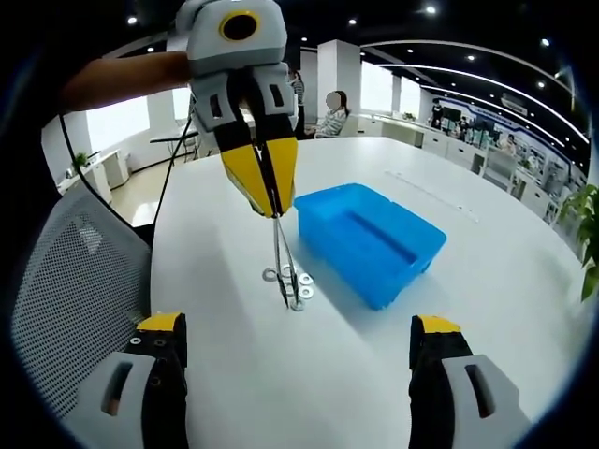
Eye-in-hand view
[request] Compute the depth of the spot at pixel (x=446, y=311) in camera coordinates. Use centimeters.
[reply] Looks like 16 cm.
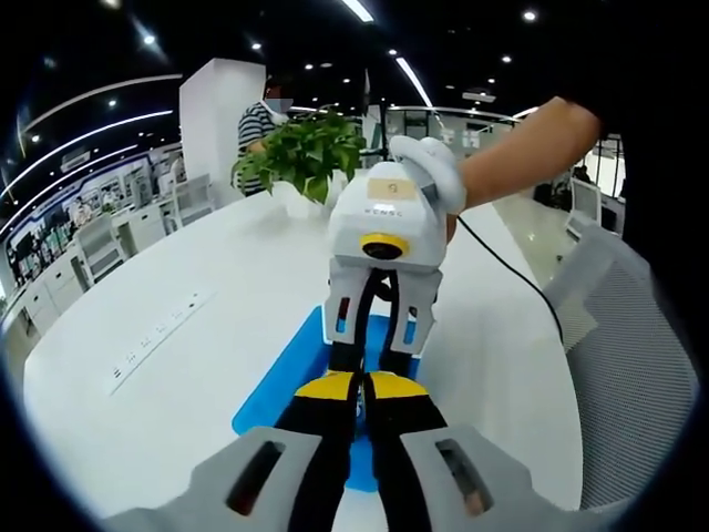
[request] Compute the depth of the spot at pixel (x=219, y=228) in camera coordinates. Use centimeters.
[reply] Looks like 70 cm.
